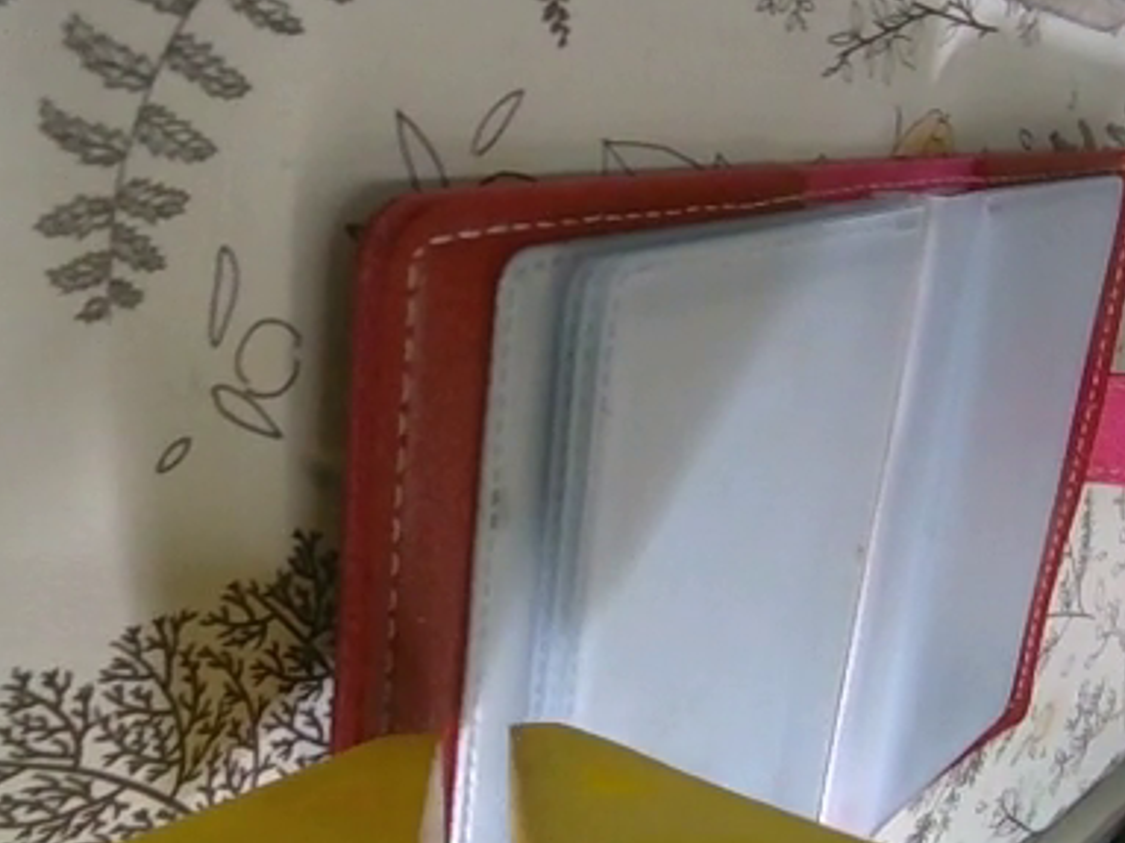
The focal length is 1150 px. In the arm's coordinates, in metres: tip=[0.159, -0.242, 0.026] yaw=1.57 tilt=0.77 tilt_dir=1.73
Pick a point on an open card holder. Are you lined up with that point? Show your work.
Open card holder: at (395, 456)
Spot straight below the gripper: (447, 763)
Offset right in the picture ≈ -0.002 m
Offset up in the picture ≈ 0.028 m
Picture right, in the arm's axes = (cos(yaw), sin(yaw)) = (cos(1.57), sin(1.57)) = (0.001, 1.000)
Picture up, in the arm's axes = (-sin(yaw), cos(yaw)) = (-1.000, 0.001)
Move = offset right × picture right + offset up × picture up = -0.002 × (0.001, 1.000) + 0.028 × (-1.000, 0.001) = (-0.028, -0.002) m
New position = tip + move = (0.159, -0.242) + (-0.028, -0.002) = (0.131, -0.244) m
Distance to move = √((-0.028)² + (-0.002)²) = 0.028 m
Lined up (within 0.02 m)? 0.028 ≥ 0.02, so no
